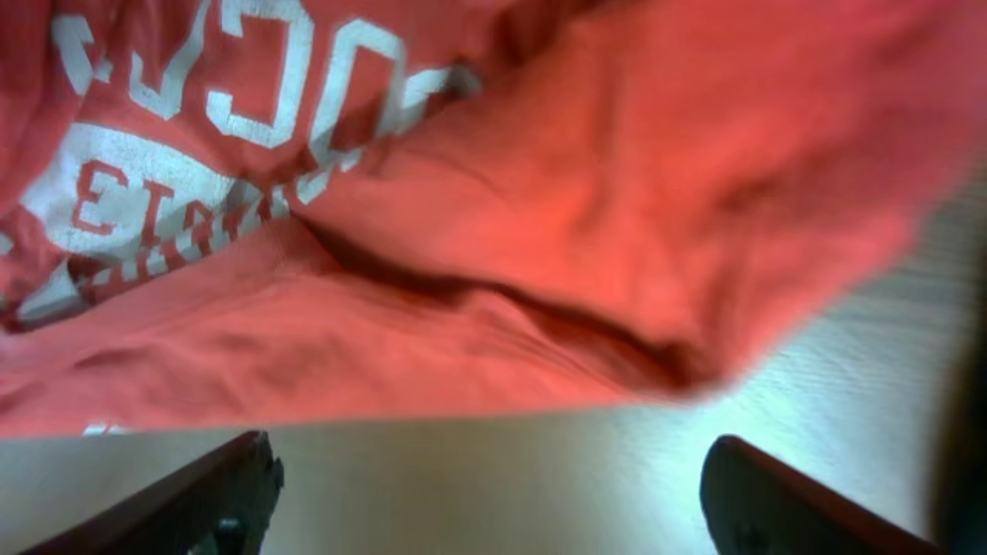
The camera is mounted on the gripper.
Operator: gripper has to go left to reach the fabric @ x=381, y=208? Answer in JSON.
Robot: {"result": true}
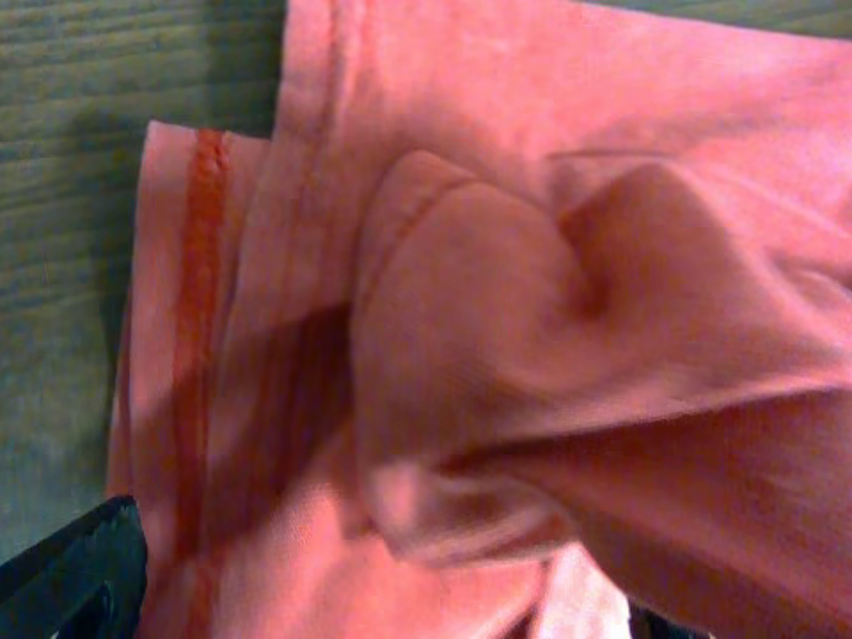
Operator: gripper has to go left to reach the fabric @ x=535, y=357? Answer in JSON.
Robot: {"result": false}
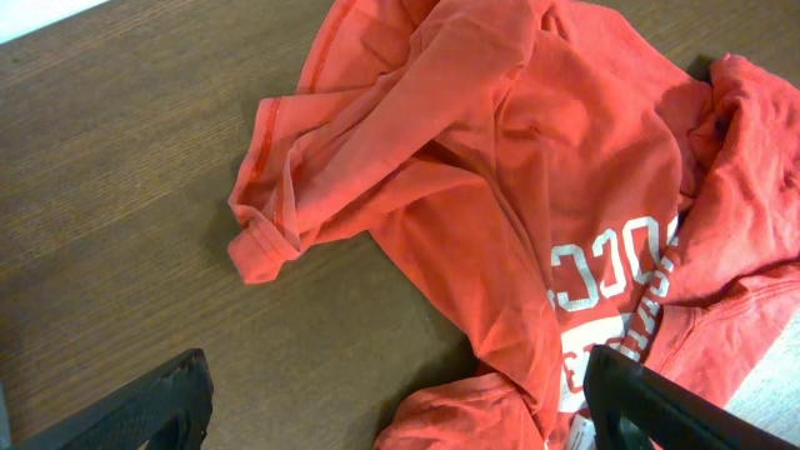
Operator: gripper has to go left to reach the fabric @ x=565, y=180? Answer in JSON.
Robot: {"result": false}
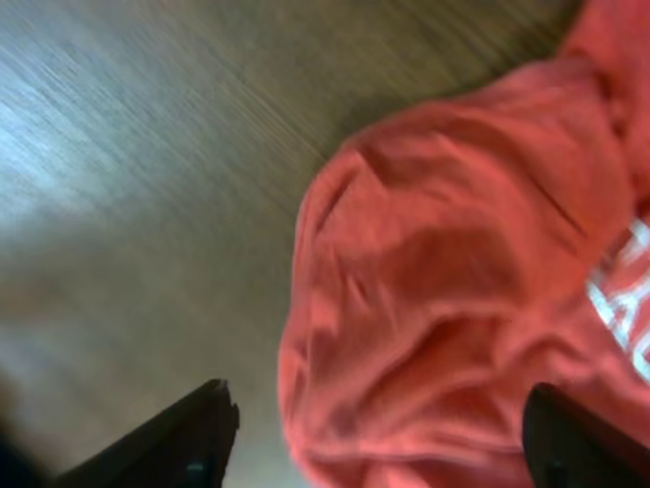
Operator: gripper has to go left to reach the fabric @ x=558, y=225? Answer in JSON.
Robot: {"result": false}
